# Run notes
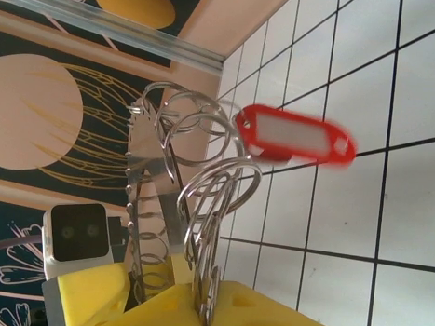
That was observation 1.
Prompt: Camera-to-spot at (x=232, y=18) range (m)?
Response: 0.762 m.

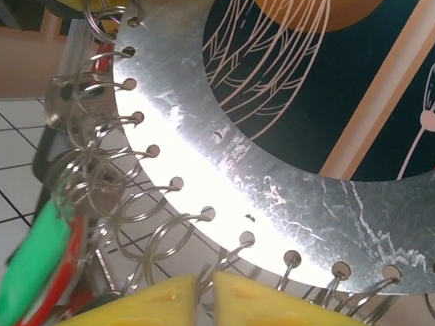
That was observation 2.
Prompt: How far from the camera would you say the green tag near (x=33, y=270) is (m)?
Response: 0.119 m.

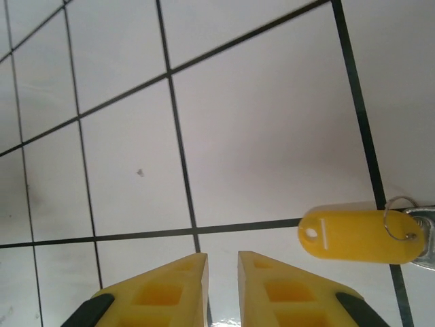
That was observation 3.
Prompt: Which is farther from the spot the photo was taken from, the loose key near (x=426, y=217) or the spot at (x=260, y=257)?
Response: The loose key near (x=426, y=217).

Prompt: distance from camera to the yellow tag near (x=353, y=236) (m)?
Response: 0.115 m.

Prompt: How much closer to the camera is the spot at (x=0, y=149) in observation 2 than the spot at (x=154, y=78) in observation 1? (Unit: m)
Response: 0.313 m.

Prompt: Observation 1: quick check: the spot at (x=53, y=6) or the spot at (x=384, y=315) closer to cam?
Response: The spot at (x=384, y=315).

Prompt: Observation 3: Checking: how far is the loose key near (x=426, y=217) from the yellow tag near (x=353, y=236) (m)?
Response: 0.028 m.

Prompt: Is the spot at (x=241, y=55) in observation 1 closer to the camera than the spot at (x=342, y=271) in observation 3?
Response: No.

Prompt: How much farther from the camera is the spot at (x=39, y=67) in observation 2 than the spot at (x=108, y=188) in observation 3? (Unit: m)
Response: 0.613 m.

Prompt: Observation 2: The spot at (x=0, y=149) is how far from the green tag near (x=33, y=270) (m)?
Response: 0.525 m.

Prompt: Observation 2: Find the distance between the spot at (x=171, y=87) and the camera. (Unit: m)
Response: 0.111 m.

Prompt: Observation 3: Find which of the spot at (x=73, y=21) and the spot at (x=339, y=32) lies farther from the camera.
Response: The spot at (x=73, y=21).

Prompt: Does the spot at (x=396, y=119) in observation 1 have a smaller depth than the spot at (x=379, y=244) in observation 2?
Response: No.

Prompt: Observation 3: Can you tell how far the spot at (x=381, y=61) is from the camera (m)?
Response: 0.112 m.

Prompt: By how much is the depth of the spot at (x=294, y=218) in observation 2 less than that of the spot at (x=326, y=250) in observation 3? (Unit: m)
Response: 0.025 m.

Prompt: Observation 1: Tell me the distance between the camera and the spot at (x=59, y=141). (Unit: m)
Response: 0.786 m.

